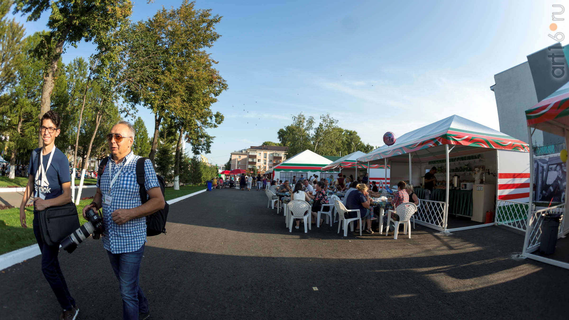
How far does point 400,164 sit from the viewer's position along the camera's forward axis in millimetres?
17312

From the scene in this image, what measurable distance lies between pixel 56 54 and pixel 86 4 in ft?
6.13

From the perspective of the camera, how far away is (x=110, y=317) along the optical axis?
9.57ft

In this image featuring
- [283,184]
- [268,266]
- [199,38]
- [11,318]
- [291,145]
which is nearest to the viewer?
[11,318]

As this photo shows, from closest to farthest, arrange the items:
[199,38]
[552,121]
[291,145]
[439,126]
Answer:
[552,121] → [439,126] → [199,38] → [291,145]

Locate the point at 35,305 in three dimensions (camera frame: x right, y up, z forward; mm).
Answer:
(-2720, -1594, 3109)

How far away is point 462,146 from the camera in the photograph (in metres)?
10.7

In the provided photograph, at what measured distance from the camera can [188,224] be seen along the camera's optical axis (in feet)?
27.7

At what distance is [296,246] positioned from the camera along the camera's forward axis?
6301 millimetres

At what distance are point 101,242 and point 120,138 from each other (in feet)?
15.5

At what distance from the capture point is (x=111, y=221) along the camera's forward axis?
2.36 metres

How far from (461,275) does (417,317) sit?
1.91 m

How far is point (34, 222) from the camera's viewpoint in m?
2.68

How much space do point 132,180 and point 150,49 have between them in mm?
12613

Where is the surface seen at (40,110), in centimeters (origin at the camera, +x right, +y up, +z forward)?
(-700, 143, 815)

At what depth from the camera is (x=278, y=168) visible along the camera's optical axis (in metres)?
30.9

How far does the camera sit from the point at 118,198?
2312 mm

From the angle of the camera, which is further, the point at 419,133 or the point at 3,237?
the point at 419,133

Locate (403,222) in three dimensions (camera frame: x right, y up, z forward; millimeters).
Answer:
(3104, -1643, 7418)

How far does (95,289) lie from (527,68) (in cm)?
2573

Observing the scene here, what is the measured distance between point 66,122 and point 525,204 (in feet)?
115

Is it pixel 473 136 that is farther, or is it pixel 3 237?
pixel 473 136

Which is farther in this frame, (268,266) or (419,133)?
(419,133)
